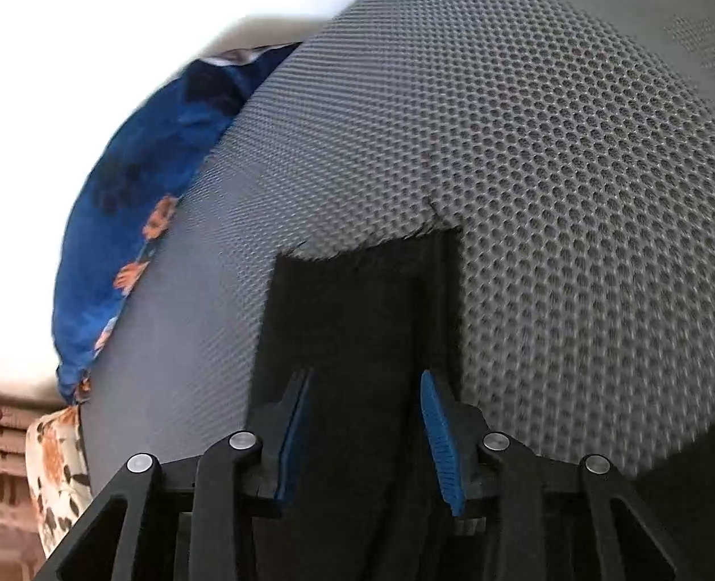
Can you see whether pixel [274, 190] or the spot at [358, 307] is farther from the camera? pixel [274, 190]
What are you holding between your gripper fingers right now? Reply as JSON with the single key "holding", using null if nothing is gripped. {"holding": null}
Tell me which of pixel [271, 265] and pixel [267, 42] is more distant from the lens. pixel [267, 42]
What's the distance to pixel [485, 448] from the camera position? 7.3 cm
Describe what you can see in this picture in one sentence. A gripper with two blue-padded fingers is open over a black piece of fabric with a frayed edge, lying on a grey dimpled surface, with blue and pale floral fabrics off to the left.
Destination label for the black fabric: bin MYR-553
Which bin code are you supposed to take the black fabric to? Bin MYR-553
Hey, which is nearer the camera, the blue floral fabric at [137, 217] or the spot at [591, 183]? the spot at [591, 183]
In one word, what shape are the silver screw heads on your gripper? Round
